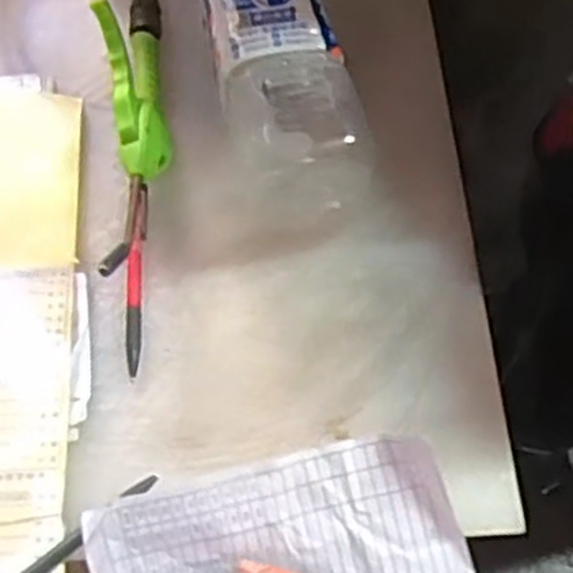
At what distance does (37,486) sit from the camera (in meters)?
0.486

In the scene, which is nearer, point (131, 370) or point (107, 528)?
point (107, 528)

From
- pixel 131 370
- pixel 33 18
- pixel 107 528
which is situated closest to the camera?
pixel 107 528

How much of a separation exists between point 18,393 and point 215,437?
118mm

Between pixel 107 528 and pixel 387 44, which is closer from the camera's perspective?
pixel 107 528

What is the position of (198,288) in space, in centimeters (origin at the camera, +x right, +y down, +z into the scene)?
(-5.6, 0.1, 55.8)

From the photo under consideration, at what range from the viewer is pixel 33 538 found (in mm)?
474

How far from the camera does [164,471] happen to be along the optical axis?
0.503 m

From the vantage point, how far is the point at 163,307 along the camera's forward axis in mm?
549

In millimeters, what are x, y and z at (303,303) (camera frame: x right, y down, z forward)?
(11, 11, 558)

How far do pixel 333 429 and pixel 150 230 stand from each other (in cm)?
17.4

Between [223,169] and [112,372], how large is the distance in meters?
0.158

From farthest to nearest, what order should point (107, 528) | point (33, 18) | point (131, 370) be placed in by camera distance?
1. point (33, 18)
2. point (131, 370)
3. point (107, 528)

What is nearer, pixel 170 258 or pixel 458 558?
pixel 458 558

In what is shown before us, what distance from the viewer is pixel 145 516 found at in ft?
1.579

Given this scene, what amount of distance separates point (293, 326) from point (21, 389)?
16.8 centimetres

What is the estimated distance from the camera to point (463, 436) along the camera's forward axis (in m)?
0.525

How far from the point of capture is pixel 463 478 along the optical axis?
0.512m

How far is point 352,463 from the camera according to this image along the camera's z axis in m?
0.494

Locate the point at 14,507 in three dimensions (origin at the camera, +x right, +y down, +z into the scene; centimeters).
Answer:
(-14.9, 12.1, 48.0)

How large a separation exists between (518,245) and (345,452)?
179 millimetres

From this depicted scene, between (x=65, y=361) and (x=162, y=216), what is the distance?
120 mm

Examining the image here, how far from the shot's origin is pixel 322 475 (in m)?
0.493
